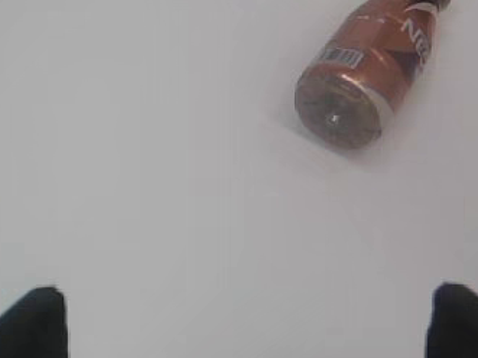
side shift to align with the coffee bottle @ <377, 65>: right 7.5 cm
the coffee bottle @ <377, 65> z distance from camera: 39.1 cm
